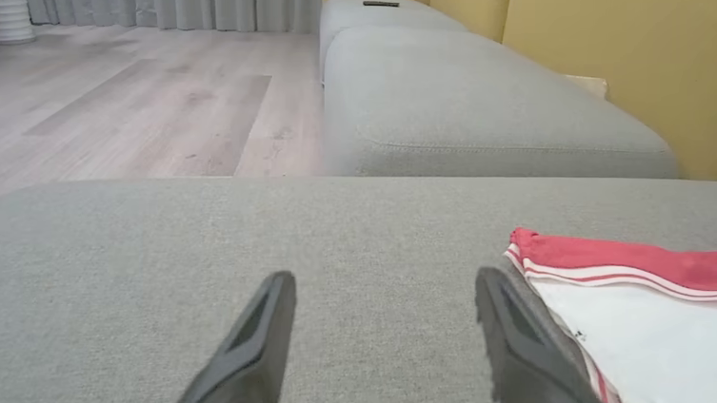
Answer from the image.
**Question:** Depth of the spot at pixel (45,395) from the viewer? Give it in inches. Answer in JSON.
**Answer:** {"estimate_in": 9}

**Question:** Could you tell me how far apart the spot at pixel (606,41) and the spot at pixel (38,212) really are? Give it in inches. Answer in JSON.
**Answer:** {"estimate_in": 43}

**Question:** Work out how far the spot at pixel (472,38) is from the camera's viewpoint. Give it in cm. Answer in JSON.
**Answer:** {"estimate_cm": 146}

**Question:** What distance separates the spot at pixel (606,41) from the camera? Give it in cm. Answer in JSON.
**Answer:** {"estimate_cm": 103}

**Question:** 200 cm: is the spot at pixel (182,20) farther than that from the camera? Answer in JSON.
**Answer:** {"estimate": true}

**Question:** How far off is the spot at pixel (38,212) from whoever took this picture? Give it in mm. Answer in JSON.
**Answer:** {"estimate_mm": 402}

